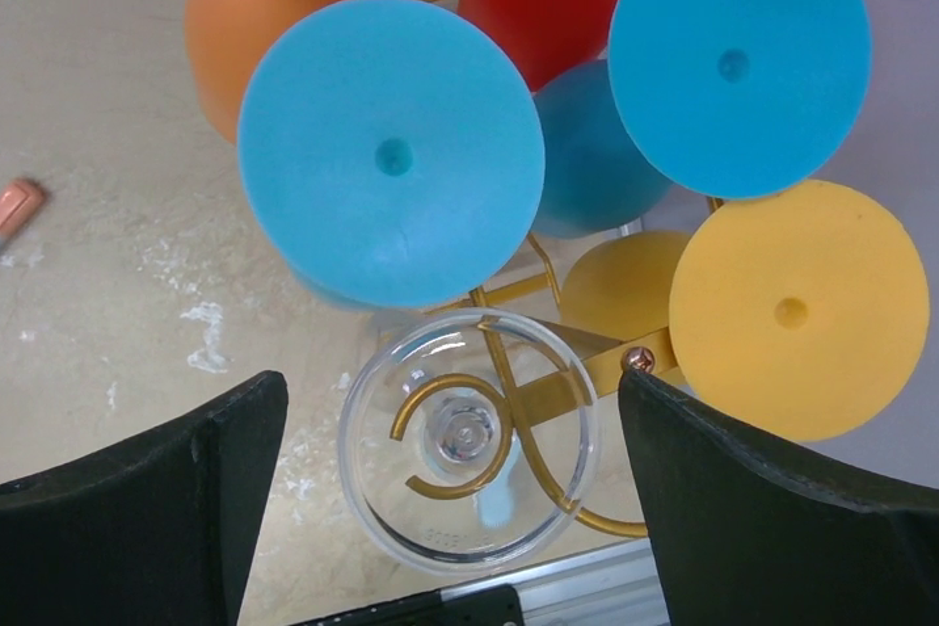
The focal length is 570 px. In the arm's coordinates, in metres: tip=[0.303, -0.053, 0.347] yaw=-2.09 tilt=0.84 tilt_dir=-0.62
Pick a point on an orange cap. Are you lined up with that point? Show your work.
Orange cap: pixel (16, 205)
Going straight down, the gripper lands at: (451, 378)
Gap right in the picture ~ -0.297 m
Gap up in the picture ~ 0.085 m
Picture right, in the arm's axes = (cos(yaw), sin(yaw)) = (cos(-2.09), sin(-2.09)) = (-0.496, -0.868)
Picture up, in the arm's axes = (-sin(yaw), cos(yaw)) = (0.868, -0.496)
Move = gap right * picture right + gap up * picture up = -0.297 * (-0.496, -0.868) + 0.085 * (0.868, -0.496) = (0.221, 0.216) m
Goal = tip + move = (0.303, -0.053) + (0.221, 0.216) = (0.524, 0.163) m
Distance to move = sqrt(0.221**2 + 0.216**2) = 0.309 m
Lined up (within 0.02 m)? 0.309 >= 0.02, so no
